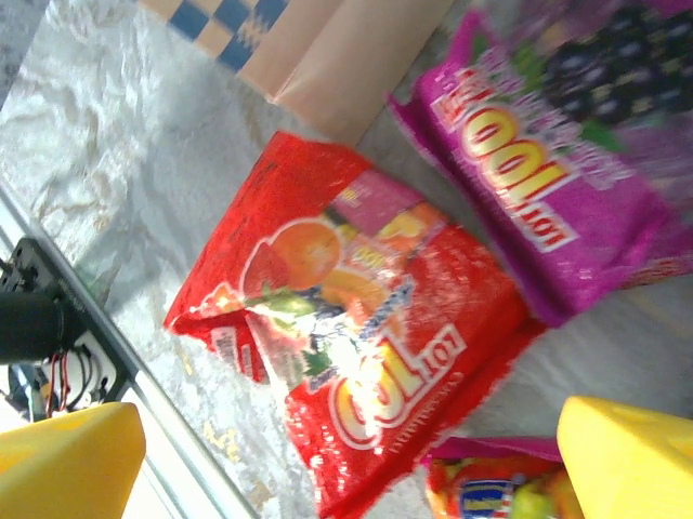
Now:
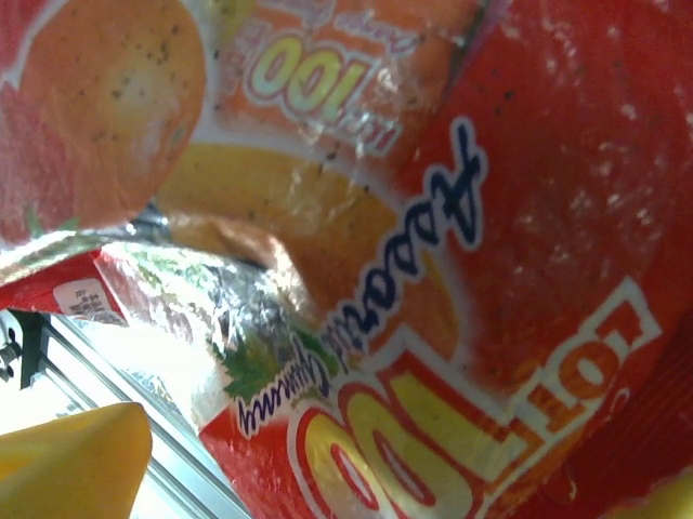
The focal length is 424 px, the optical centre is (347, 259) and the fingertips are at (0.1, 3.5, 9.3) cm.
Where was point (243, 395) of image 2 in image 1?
[313, 374]
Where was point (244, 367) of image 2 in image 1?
[316, 362]
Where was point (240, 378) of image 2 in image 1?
[313, 367]
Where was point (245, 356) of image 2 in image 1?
[318, 357]
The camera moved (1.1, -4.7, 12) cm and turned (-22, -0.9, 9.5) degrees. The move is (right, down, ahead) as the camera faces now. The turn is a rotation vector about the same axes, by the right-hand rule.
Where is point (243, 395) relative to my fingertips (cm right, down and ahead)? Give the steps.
Match in image 1: (313, 374)
Lens distortion: small
Corrected for the turn = (313, 374) rotated by (22, 0.9, -9.5) degrees = (326, 212)
Shift in y = 212 - 395 = -183 px
Pixels from centre = 212 - 259 = -47 px
Depth = (focal length × move down - pixels from centre × move ahead) / shift = (424 × (-4.7) - (-47) × 12) / (-183) = (-1992.8 - (-564)) / (-183) = -1428.8 / (-183) = 7.8 cm
Right of the camera = (x - centre x) × depth / focal length = (243 - 347) × 7.8 / 424 = -1.9 cm
Down from the camera = (y - centre y) × depth / focal length = (395 - 259) × 7.8 / 424 = 2.5 cm
Offset = (right, down, depth) - fingertips = (-1.9, 2.5, 7.8) - (0.1, 3.5, 9.3) = (-2.0, -1.0, -1.5) cm
Between the fingers? maybe
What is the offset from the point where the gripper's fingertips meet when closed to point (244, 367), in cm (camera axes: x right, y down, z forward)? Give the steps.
Match in image 1: (316, 362)
Lens distortion: small
Corrected for the turn = (316, 362) rotated by (22, 0.9, -9.5) degrees = (327, 201)
Shift in y = 201 - 367 = -166 px
Pixels from centre = 201 - 259 = -58 px
Depth = (focal length × move down - pixels from centre × move ahead) / shift = (424 × (-4.7) - (-58) × 12) / (-166) = (-1992.8 - (-696)) / (-166) = -1296.8 / (-166) = 7.8 cm
Right of the camera = (x - centre x) × depth / focal length = (244 - 347) × 7.8 / 424 = -1.9 cm
Down from the camera = (y - centre y) × depth / focal length = (367 - 259) × 7.8 / 424 = 2.0 cm
Offset = (right, down, depth) - fingertips = (-1.9, 2.0, 7.8) - (0.1, 3.5, 9.3) = (-2.0, -1.5, -1.5) cm
Between the fingers? no
